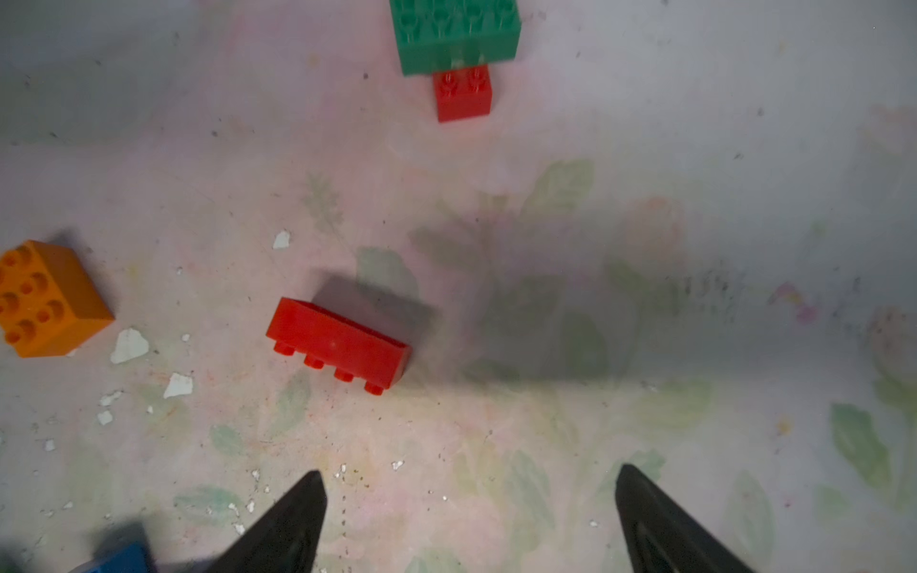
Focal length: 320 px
Before grasping the red lego brick near (307, 329), what lateral and vertical alignment move is needed? Use a full sentence.
To face the red lego brick near (307, 329) head-on, the hand should translate 7.4 cm left and 0.7 cm up.
From the tips of the fingers, how far forward along the approach axis is the green studded plastic brick near (450, 34)? Use a full sentence.
Measured along the approach axis, the fingertips are short of the green studded plastic brick near (450, 34) by 13.8 cm.
Alignment to the green studded plastic brick near (450, 34), two components please: lateral and vertical. Use a full sentence.
In its own frame, the gripper should go toward the green studded plastic brick near (450, 34) by 0.8 cm left and 12.6 cm up.
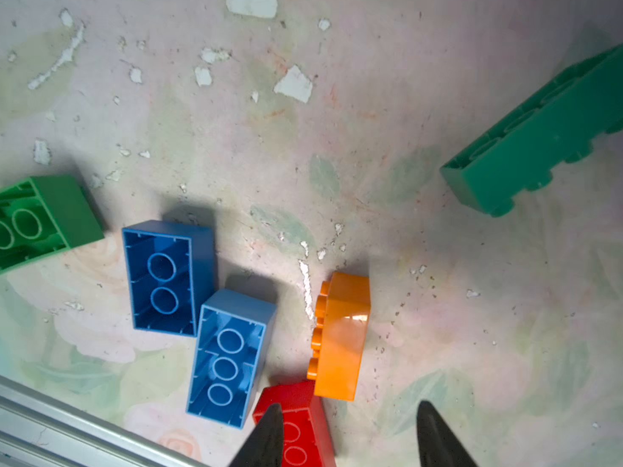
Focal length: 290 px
Before grasping the green brick near (29, 221), what lateral and vertical alignment move is needed? Use a full sentence.
To face the green brick near (29, 221) head-on, the hand should translate 14.8 cm left and 4.0 cm up.
From the tips of the fingers, how far forward along the approach axis is the green brick near (29, 221)? Use a full sentence.
Measured along the approach axis, the fingertips are short of the green brick near (29, 221) by 6.2 cm.
Alignment to the orange brick near (343, 301), two components please: lateral and vertical. Use a full sentence.
In its own frame, the gripper should go toward the orange brick near (343, 301) by 0.1 cm left and 1.5 cm up.
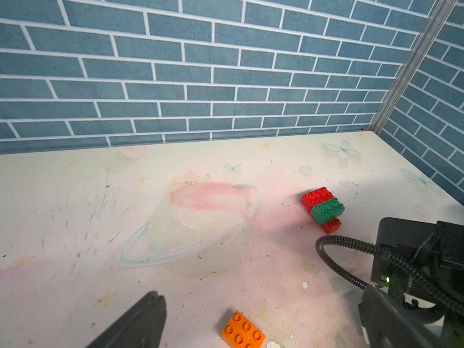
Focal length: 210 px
Before grasping the orange brick near (241, 334), what lateral and vertical alignment move is needed? Use a full sentence.
To face the orange brick near (241, 334) head-on, the hand should translate 2.6 cm left and 19.8 cm down.
From the tips of the fingers, how far forward along the approach axis is the red studded plastic brick near (320, 195)? Use a full sentence.
Measured along the approach axis, the fingertips are short of the red studded plastic brick near (320, 195) by 30.8 cm.
